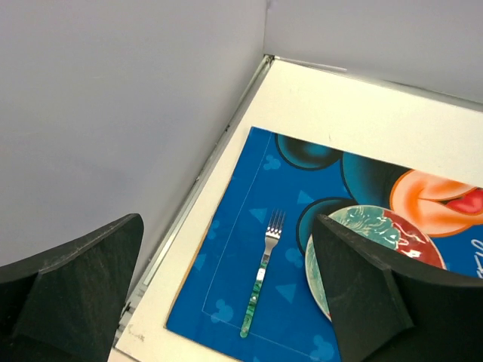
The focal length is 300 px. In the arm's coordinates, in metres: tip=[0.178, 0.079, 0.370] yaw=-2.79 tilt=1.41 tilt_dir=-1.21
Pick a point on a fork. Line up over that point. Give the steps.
Fork: at (275, 224)
Going straight down, the gripper lands at: (246, 311)
Error right in the image: about 0.055 m
Error up in the image: about 0.146 m
Image right, in the arm's axes = (cos(yaw), sin(yaw)) = (cos(-2.79), sin(-2.79)) = (-0.939, -0.344)
Image up, in the arm's axes = (-sin(yaw), cos(yaw)) = (0.344, -0.939)
Move = error right * image right + error up * image up = 0.055 * (-0.939, -0.344) + 0.146 * (0.344, -0.939) = (-0.001, -0.156) m
New position = tip + move = (0.178, 0.079) + (-0.001, -0.156) = (0.177, -0.077) m
Distance to move = sqrt((-0.001)^2 + (-0.156)^2) = 0.156 m
Lined up before the move (within 0.02 m)? 0.156 >= 0.02, so no
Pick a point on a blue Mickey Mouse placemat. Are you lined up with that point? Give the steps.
Blue Mickey Mouse placemat: at (304, 179)
Going straight down, the gripper lands at: (246, 311)
Error right in the image: about 0.115 m
Error up in the image: about 0.238 m
Image right, in the arm's axes = (cos(yaw), sin(yaw)) = (cos(-2.79), sin(-2.79)) = (-0.939, -0.344)
Image up, in the arm's axes = (-sin(yaw), cos(yaw)) = (0.344, -0.939)
Move = error right * image right + error up * image up = 0.115 * (-0.939, -0.344) + 0.238 * (0.344, -0.939) = (-0.026, -0.263) m
New position = tip + move = (0.178, 0.079) + (-0.026, -0.263) = (0.152, -0.184) m
Distance to move = sqrt((-0.026)^2 + (-0.263)^2) = 0.264 m
Lined up (within 0.02 m)? 0.264 >= 0.02, so no
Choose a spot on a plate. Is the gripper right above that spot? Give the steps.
Plate: at (378, 224)
Going straight down, the gripper lands at: (246, 311)
Error right in the image: about 0.229 m
Error up in the image: about 0.136 m
Image right, in the arm's axes = (cos(yaw), sin(yaw)) = (cos(-2.79), sin(-2.79)) = (-0.939, -0.344)
Image up, in the arm's axes = (-sin(yaw), cos(yaw)) = (0.344, -0.939)
Move = error right * image right + error up * image up = 0.229 * (-0.939, -0.344) + 0.136 * (0.344, -0.939) = (-0.168, -0.206) m
New position = tip + move = (0.178, 0.079) + (-0.168, -0.206) = (0.010, -0.127) m
Distance to move = sqrt((-0.168)^2 + (-0.206)^2) = 0.266 m
Lined up (within 0.02 m)? 0.266 >= 0.02, so no
